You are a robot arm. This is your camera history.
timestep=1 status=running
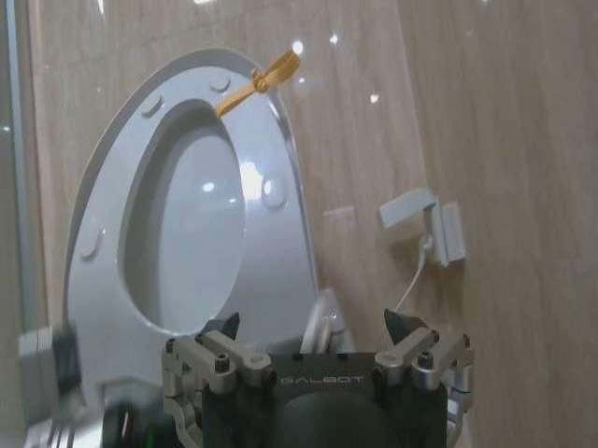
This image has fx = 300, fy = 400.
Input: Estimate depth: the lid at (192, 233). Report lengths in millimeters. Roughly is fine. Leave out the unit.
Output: 501
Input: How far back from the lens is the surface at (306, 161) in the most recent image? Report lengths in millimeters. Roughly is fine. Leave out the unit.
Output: 771
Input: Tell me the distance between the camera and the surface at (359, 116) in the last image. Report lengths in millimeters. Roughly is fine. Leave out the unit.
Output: 756
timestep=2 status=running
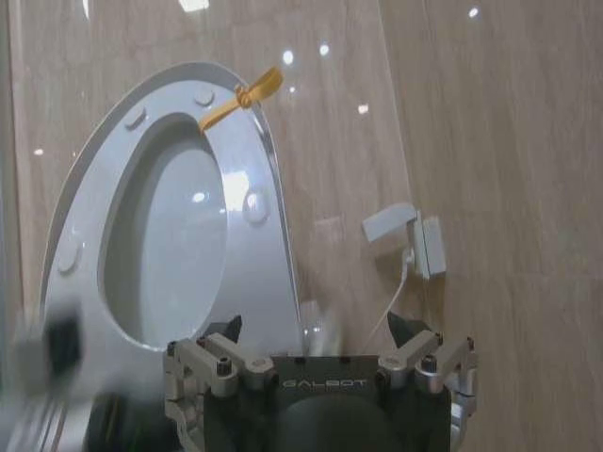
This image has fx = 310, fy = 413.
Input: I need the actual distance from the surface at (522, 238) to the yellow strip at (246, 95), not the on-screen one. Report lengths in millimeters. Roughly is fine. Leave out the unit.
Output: 415
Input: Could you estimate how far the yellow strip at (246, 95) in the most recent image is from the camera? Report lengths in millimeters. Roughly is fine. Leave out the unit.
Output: 500
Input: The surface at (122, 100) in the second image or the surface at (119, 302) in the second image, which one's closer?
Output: surface at (119, 302) in the second image
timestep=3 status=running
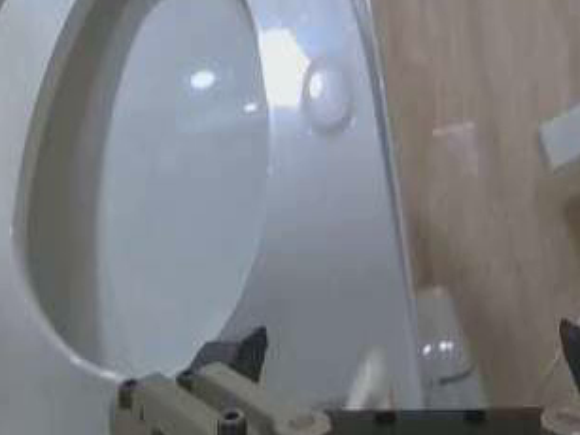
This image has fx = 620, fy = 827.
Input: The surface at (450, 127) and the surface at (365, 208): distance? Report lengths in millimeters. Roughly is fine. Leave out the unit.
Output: 379
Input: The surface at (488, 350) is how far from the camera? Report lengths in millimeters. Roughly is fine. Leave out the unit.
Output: 713
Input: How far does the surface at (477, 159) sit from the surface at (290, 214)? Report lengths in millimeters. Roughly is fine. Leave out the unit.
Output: 387
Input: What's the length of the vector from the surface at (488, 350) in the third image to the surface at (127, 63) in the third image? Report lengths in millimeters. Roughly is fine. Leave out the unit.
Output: 464
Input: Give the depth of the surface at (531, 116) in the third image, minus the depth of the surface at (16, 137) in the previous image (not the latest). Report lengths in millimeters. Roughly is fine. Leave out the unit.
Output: -146
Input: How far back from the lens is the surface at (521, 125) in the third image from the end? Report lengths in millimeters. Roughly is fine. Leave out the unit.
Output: 351
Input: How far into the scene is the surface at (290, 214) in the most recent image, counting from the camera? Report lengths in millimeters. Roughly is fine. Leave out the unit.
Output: 409
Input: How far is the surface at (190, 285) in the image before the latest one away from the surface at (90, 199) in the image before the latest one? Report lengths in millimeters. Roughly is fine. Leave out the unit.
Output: 206
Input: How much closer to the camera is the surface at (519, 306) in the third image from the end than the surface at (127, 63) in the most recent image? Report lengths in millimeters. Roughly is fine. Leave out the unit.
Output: 168
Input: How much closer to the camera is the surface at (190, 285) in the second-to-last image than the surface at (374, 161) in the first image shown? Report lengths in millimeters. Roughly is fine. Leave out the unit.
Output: 264
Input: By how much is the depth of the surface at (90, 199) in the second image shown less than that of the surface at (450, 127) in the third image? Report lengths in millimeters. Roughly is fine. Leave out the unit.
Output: 229
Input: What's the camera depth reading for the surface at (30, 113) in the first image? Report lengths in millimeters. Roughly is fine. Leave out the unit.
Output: 843
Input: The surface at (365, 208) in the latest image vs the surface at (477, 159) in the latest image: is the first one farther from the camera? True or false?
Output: False.
